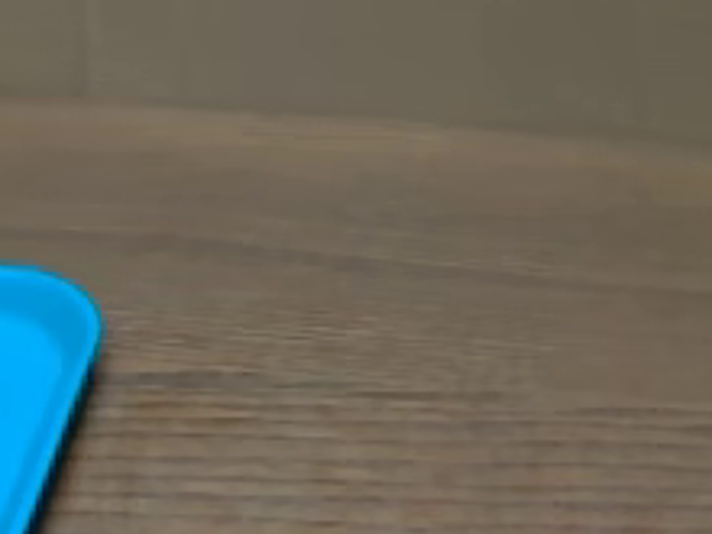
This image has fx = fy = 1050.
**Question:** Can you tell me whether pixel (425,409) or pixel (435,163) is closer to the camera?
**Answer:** pixel (425,409)

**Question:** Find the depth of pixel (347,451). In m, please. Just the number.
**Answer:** 0.38

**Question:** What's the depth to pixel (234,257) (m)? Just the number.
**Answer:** 0.49

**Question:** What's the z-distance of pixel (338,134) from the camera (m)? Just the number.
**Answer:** 0.62

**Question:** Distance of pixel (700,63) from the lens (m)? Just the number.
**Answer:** 0.62

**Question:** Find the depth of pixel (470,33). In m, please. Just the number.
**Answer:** 0.61

